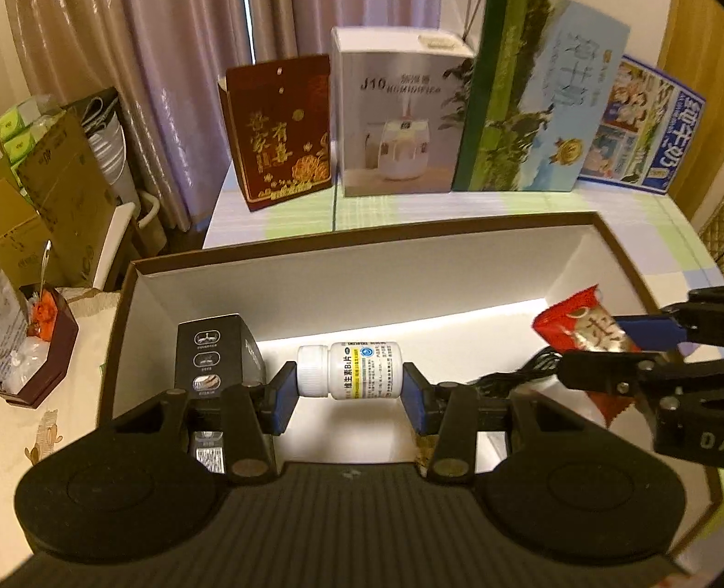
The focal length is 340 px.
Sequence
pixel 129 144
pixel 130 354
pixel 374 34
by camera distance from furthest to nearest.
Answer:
pixel 129 144 > pixel 374 34 > pixel 130 354

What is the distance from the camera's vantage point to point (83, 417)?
46.6cm

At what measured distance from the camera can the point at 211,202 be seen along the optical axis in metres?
1.41

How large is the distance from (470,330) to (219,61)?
122.5 cm

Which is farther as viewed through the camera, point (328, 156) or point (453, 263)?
point (328, 156)

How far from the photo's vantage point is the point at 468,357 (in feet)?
0.90

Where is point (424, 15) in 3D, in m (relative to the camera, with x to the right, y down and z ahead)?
(0.230, -0.977, 0.904)

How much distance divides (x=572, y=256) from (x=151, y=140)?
138.0 centimetres

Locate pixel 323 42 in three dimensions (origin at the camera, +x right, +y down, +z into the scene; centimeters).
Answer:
(-12.7, -86.1, 94.2)

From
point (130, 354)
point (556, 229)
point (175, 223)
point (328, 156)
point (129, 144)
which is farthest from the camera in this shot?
point (175, 223)

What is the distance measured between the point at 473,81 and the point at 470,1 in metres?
0.09

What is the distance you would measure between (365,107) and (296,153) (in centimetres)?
9.1

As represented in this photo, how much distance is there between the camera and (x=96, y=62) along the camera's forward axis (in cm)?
77.0

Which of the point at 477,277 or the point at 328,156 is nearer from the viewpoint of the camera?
the point at 477,277

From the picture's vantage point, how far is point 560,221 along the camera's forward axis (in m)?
0.22

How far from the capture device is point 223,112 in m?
0.29

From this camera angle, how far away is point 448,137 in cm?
34.0

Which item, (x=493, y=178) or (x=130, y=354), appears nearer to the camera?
(x=130, y=354)

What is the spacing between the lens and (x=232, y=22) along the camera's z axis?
817 mm

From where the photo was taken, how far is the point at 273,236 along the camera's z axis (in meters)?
0.36

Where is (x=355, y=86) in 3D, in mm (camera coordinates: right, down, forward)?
(-5, -195, 282)

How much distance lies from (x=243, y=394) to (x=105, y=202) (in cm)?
113.3

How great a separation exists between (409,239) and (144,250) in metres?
1.20
